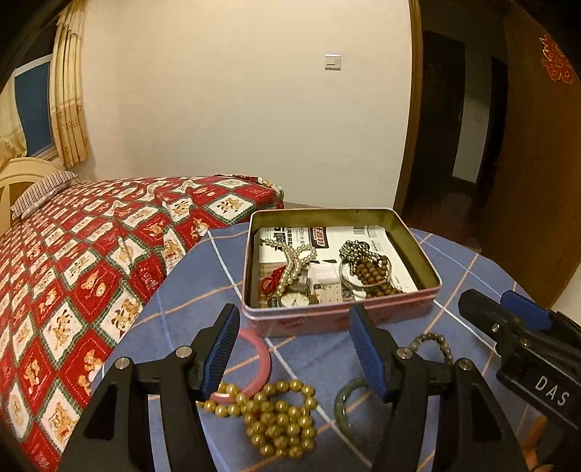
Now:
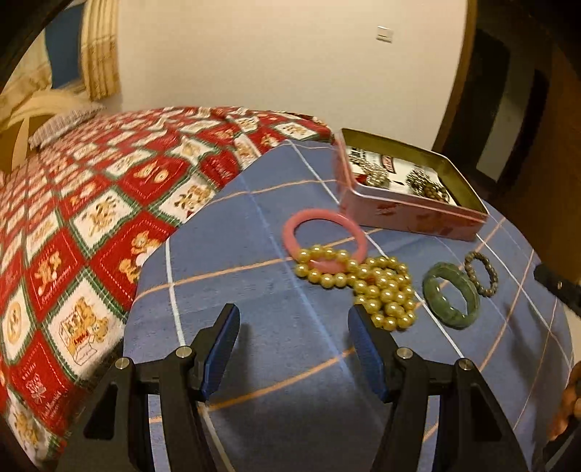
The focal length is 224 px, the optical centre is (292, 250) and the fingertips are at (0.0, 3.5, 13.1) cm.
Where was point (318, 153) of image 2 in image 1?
[241, 240]
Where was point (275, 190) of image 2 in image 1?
[185, 308]
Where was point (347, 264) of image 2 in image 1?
[236, 398]
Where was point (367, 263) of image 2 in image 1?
[263, 391]
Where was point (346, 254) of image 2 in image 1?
[236, 388]
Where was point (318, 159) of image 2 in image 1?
[238, 251]
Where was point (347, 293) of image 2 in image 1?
[243, 421]
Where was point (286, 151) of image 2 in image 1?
[203, 251]
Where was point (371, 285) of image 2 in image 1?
[257, 421]
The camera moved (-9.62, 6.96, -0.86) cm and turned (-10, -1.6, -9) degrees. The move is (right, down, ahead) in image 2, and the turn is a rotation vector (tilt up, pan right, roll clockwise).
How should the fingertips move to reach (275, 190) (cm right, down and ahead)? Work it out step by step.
Same point in image 1: (185, 308)
Lens distortion: too large to triangulate
Depth ~ 23.5 cm
Right of the camera ~ -1.9 cm
Down from the camera ~ -6.4 cm
Offset = (right, down, depth) - fingertips = (-1.9, -6.4, 23.5) - (0.0, 3.5, 13.1) = (-1.9, -9.9, 10.4) cm
Between the fingers? no
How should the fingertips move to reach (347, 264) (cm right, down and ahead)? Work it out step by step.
Same point in image 1: (236, 398)
Lens distortion: too large to triangulate
Depth ~ 16.8 cm
Right of the camera = (x - centre x) * depth / focal length = (347 - 292) * 16.8 / 224 = 4.1 cm
Down from the camera = (y - centre y) * depth / focal length = (264 - 250) * 16.8 / 224 = 1.1 cm
Offset = (right, down, depth) - fingertips = (4.1, 1.1, 16.8) - (0.0, 3.5, 13.1) = (4.1, -2.4, 3.7) cm
Between the fingers? no
